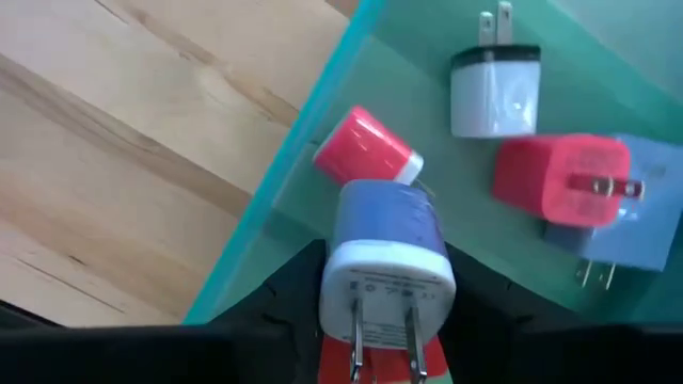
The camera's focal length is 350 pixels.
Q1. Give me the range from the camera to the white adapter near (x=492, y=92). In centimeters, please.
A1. 12.7 cm

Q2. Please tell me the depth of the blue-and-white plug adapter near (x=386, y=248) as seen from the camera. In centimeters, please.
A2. 7.5 cm

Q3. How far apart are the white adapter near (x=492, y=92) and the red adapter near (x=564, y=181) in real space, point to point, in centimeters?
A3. 4.2 cm

